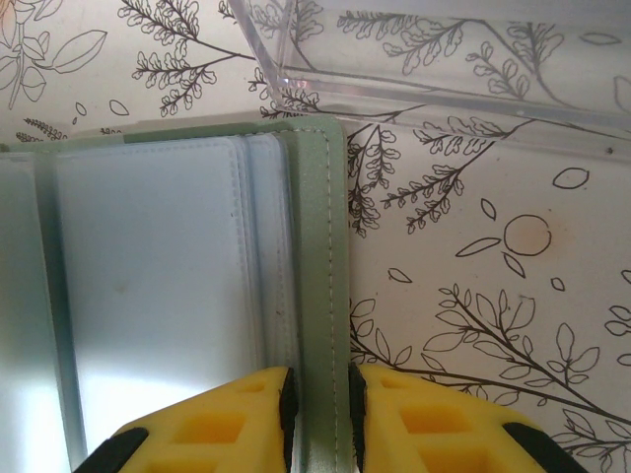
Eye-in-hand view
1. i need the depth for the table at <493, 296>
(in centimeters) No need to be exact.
8 cm
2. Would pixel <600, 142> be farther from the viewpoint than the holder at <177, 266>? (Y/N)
N
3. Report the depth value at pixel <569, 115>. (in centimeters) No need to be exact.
7 cm
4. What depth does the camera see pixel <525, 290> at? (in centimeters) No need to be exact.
8 cm
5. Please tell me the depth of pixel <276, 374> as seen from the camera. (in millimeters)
84 mm
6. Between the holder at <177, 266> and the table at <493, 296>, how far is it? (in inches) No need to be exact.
3 in
